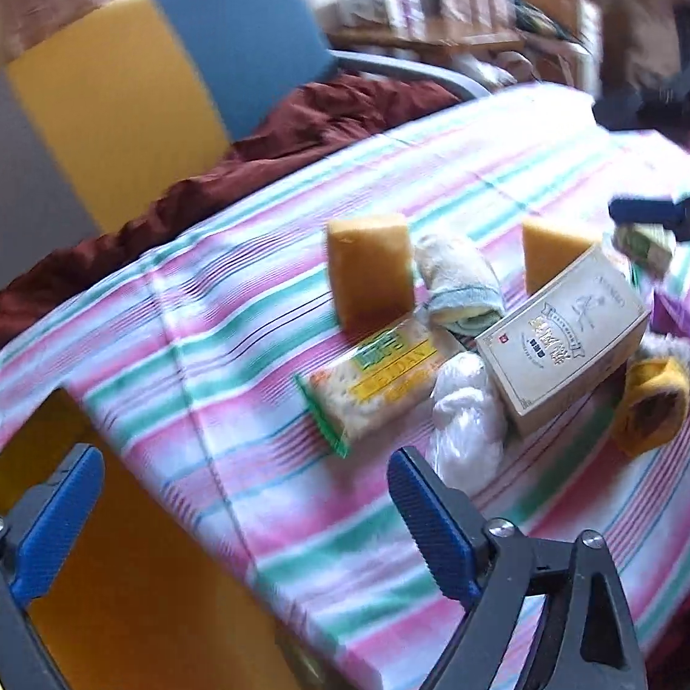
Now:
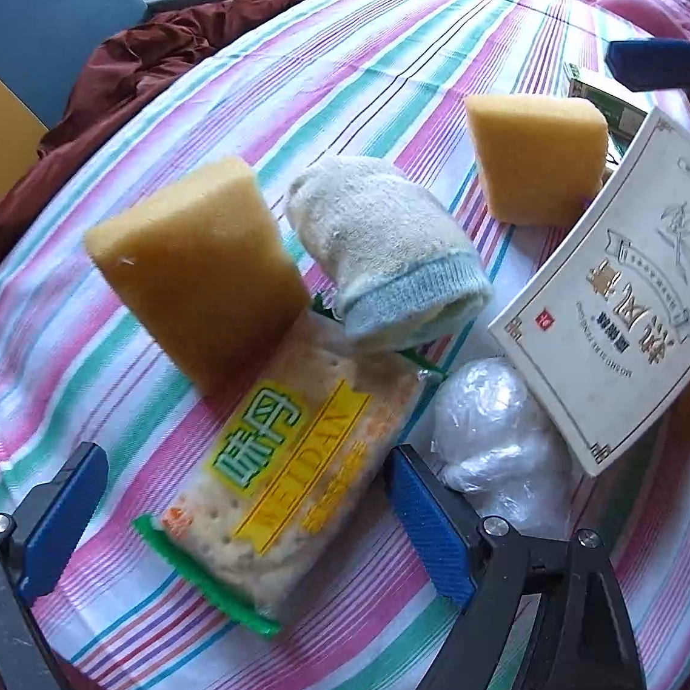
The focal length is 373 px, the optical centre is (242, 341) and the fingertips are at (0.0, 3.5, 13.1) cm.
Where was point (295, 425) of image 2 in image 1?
[398, 349]
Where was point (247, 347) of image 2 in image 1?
[373, 310]
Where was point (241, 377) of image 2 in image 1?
[364, 326]
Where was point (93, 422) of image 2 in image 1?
[265, 329]
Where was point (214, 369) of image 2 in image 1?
[354, 317]
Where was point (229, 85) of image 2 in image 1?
[394, 163]
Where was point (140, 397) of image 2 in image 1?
[303, 322]
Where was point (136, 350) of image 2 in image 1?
[308, 298]
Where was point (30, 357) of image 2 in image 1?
[220, 284]
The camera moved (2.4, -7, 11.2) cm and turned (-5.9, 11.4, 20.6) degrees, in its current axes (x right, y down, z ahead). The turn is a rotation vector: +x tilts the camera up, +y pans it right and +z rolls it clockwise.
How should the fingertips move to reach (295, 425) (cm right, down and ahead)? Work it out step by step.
Same point in image 1: (398, 349)
Lens distortion: small
Without the rotation = (398, 349) rotated by (5.9, -11.4, -20.6) degrees = (306, 272)
Parallax in y = 272 - 425 = -153 px
Pixels from centre = 272 - 341 = -69 px
Depth = (focal length × move down - pixels from centre × move ahead) / parallax = (373 × (-7) - (-69) × 11.2) / (-153) = (-2611 - (-772.8)) / (-153) = -1838.2 / (-153) = 12.0 cm
Right of the camera = (x - centre x) × depth / focal length = (295 - 242) × 12.0 / 373 = 1.7 cm
Down from the camera = (y - centre y) × depth / focal length = (425 - 341) × 12.0 / 373 = 2.7 cm
Offset = (right, down, depth) - fingertips = (1.7, 2.7, 12.0) - (0.0, 3.5, 13.1) = (1.7, -0.8, -1.1) cm
Would the fingertips close on that exact spot? yes
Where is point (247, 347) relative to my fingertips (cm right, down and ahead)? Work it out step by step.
Same point in image 1: (373, 310)
Lens distortion: small
Without the rotation = (373, 310) rotated by (5.9, -11.4, -20.6) degrees = (272, 243)
Parallax in y = 243 - 347 = -104 px
Pixels from centre = 243 - 341 = -98 px
Depth = (focal length × move down - pixels from centre × move ahead) / parallax = (373 × (-7) - (-98) × 11.2) / (-104) = (-2611 - (-1097.6)) / (-104) = -1513.4 / (-104) = 14.6 cm
Right of the camera = (x - centre x) × depth / focal length = (247 - 242) × 14.6 / 373 = 0.2 cm
Down from the camera = (y - centre y) × depth / focal length = (347 - 341) × 14.6 / 373 = 0.2 cm
Offset = (right, down, depth) - fingertips = (0.2, 0.2, 14.6) - (0.0, 3.5, 13.1) = (0.2, -3.3, 1.5) cm
Would the fingertips close on that exact spot? no
